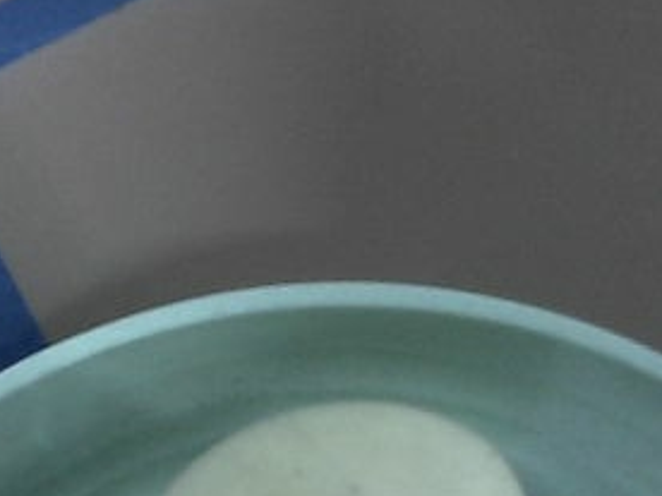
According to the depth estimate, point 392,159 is 18 cm from the camera.
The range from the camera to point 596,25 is 18 cm.
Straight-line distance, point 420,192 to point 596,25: 4 cm.
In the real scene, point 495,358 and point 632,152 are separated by 5 cm, point to point.
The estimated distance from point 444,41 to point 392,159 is 2 cm.
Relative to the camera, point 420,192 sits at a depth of 18 cm.
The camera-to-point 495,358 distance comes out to 16 cm.
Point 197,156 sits 18 cm from the camera.
